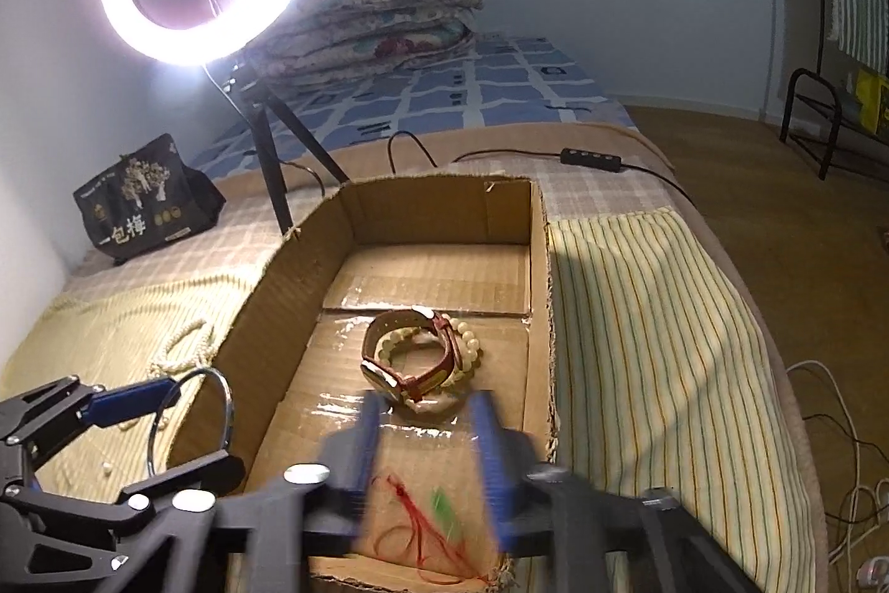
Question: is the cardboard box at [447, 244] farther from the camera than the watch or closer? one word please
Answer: farther

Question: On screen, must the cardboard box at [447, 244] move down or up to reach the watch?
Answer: down

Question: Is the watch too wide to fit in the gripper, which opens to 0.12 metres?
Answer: Nope

